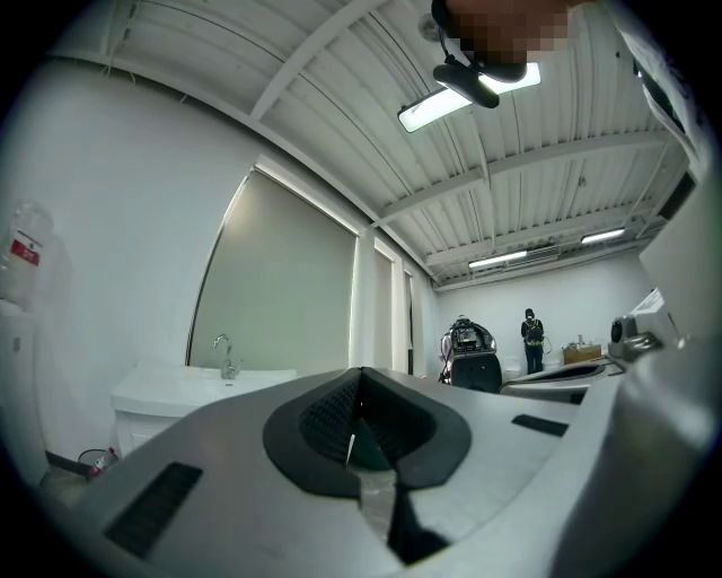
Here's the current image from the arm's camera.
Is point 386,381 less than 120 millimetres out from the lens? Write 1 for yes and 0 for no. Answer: 1
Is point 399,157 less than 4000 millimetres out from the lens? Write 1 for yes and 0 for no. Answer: 1
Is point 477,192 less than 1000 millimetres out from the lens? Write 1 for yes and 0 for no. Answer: 0
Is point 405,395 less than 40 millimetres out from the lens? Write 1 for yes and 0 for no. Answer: 0
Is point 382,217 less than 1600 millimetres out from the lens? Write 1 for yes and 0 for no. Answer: 0
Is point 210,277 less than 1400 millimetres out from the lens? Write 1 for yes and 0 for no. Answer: 1
